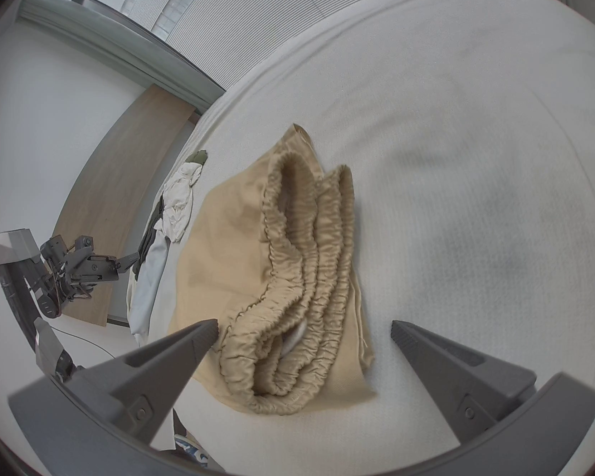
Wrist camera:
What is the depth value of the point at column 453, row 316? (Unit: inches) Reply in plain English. In camera coordinates, the point at column 453, row 316 has a depth of 2.7 in.
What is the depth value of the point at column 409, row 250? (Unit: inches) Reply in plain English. In camera coordinates, the point at column 409, row 250 has a depth of 3.7 in.
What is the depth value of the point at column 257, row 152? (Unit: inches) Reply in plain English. In camera coordinates, the point at column 257, row 152 has a depth of 10.6 in.
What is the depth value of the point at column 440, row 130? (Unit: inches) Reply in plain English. In camera coordinates, the point at column 440, row 130 has a depth of 3.9 in.
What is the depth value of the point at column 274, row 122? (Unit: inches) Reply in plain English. In camera coordinates, the point at column 274, row 122 has a depth of 10.7 in.
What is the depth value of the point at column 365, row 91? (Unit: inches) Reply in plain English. In camera coordinates, the point at column 365, row 91 has a depth of 6.3 in.
